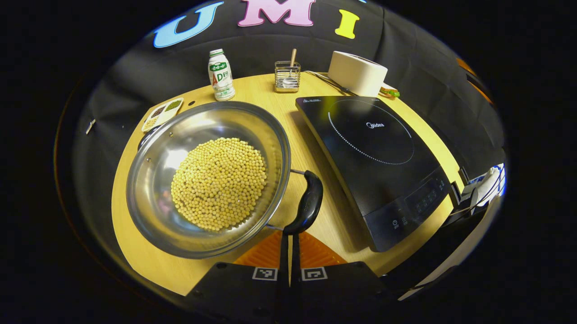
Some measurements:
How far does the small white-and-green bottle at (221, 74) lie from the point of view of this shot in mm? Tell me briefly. About 295 millimeters from the camera.
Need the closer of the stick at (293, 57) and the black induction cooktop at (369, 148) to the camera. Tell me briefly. The black induction cooktop, by the look of it.
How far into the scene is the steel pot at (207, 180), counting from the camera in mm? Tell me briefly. Somewhere near 207 millimeters.
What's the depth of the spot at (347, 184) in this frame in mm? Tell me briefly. 173 millimeters from the camera.
